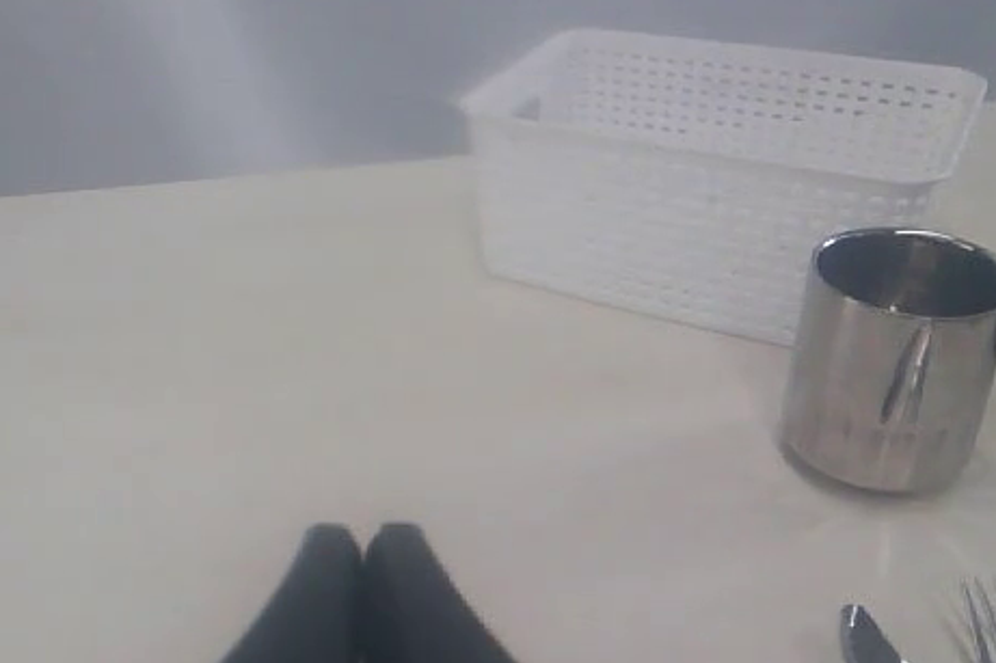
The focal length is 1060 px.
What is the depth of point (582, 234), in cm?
51.6
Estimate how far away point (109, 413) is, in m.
0.471
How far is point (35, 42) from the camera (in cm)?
86.1
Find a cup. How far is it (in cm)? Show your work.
Location: (904, 363)
Edges: (872, 490), (923, 231)
Apparent size = √((923 − 872)² + (490 − 231)²) = 264 px
Actual size ≈ 9.7 cm
Depth = focal length × actual size ÷ apparent size = 1060 × 9.7 ÷ 264 = 38.9 cm
